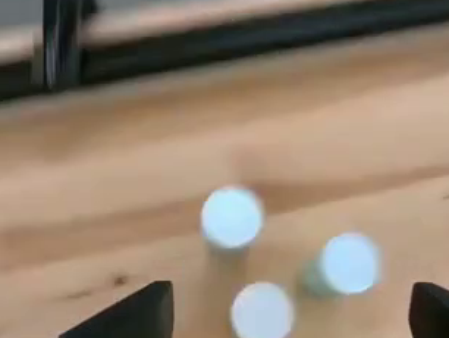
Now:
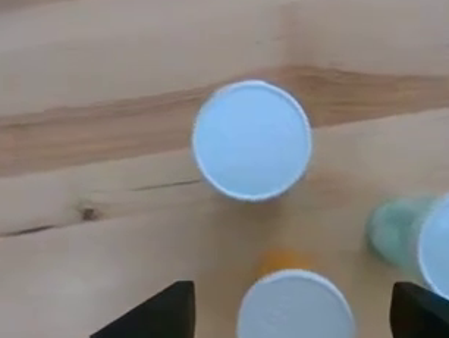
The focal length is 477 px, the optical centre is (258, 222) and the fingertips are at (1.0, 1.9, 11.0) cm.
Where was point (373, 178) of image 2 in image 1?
[300, 244]
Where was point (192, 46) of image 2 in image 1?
[187, 172]
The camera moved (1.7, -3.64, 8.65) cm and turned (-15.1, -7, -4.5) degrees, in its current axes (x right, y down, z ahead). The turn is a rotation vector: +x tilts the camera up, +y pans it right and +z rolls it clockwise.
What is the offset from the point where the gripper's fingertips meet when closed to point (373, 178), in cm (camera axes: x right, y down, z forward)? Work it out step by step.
Same point in image 1: (300, 244)
Lens distortion: small
Corrected for the turn = (300, 244) rotated by (15.1, 7, 4.5) degrees = (365, 122)
Parallax in y = 122 - 178 = -56 px
Pixels from centre = 122 - 222 = -100 px
Depth = (focal length · move down - pixels from centre · move ahead) / parallax = (477 · (-3.64) - (-100) · 8.65) / (-56) = (-1736.28 - (-865)) / (-56) = -871.28 / (-56) = 15.6 cm
Right of the camera = (x - centre x) · depth / focal length = (373 - 258) · 15.6 / 477 = 3.8 cm
Down from the camera = (y - centre y) · depth / focal length = (178 - 222) · 15.6 / 477 = -1.4 cm
From the fingertips = (right, down, depth) - fingertips = (3.8, -1.4, 15.6) - (1.0, 1.9, 11.0) = (2.8, -3.3, 4.6) cm
If I closed now, would that point be between the fingertips? no
